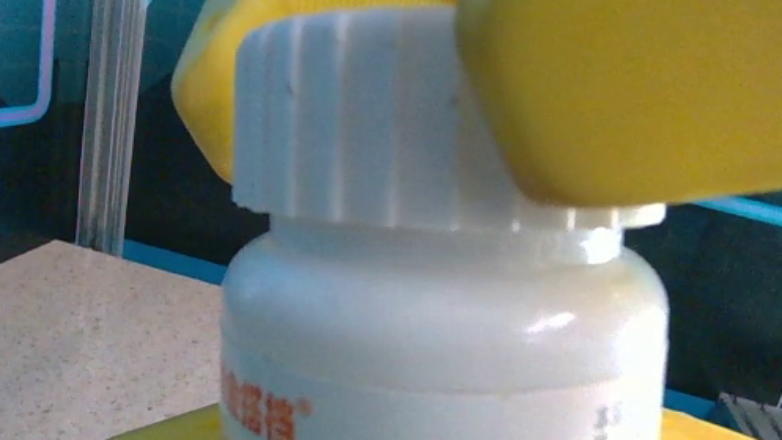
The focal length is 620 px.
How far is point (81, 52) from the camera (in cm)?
63.6
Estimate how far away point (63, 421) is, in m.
0.418
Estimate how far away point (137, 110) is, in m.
0.689
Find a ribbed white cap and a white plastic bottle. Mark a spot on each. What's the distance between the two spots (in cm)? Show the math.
Ribbed white cap: pixel (364, 129), depth ≈ 4.2 cm
White plastic bottle: pixel (444, 343), depth ≈ 4.0 cm
Offset across the image ≈ 1.5 cm
Depth offset = 4.2 - 4.0 = 0.2 cm
Straight-line distance = sqrt(offset across the image^2 + depth offset^2) = sqrt(1.5^2 + 0.2^2) = 1.5 cm
